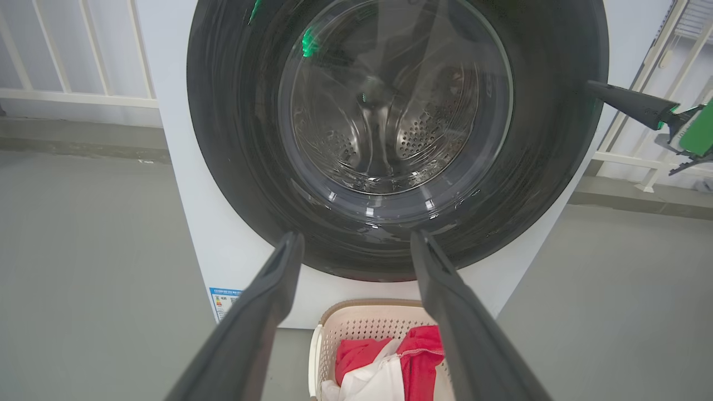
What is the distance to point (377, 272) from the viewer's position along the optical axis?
0.44 m

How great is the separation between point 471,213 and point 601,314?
79.3 centimetres

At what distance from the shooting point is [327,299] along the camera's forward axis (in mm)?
527

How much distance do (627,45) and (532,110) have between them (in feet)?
0.35

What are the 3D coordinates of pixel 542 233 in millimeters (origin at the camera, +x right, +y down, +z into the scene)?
(287, 31, 413)

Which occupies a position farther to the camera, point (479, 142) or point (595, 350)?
point (595, 350)

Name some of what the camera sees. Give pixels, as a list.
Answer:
- washing machine door [234, 139]
- perforated steel drum [415, 133]

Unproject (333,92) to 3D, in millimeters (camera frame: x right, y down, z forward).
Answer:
(-31, -155, 345)

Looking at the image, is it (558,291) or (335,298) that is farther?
(558,291)

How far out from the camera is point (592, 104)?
30.0cm

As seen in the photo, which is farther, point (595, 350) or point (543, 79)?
point (595, 350)

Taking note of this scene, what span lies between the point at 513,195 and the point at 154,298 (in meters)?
0.72

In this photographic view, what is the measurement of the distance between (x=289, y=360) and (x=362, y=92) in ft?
1.64

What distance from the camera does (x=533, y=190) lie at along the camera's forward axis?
37.6 cm

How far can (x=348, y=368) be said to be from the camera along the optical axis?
47.8cm

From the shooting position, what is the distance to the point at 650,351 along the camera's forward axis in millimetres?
731

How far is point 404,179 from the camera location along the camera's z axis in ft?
1.37

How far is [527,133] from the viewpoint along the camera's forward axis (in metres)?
0.34
